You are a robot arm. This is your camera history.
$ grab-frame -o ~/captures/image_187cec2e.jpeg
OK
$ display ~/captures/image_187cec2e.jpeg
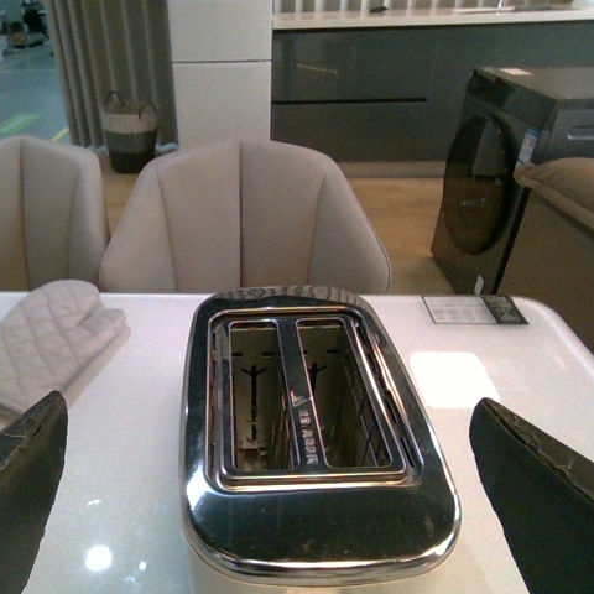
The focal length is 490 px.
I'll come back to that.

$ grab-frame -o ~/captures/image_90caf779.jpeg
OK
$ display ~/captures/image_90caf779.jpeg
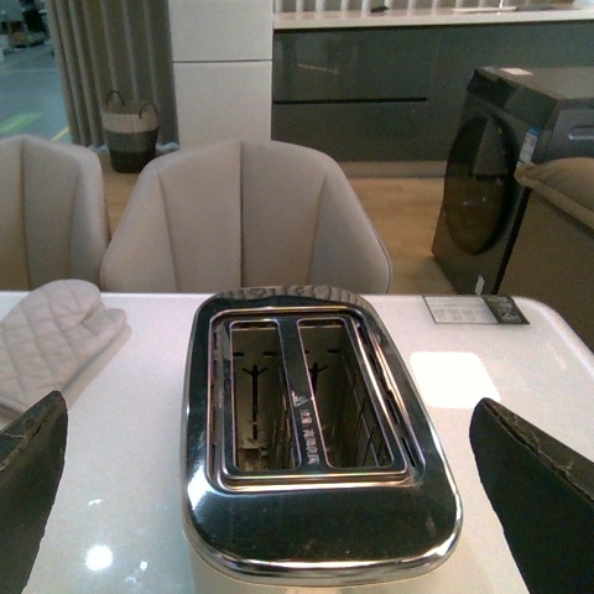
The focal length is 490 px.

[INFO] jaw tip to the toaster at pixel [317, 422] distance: 212 mm
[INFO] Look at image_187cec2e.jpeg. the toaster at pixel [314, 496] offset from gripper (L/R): 37 mm right
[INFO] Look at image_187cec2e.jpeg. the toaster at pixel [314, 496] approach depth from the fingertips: 94 mm
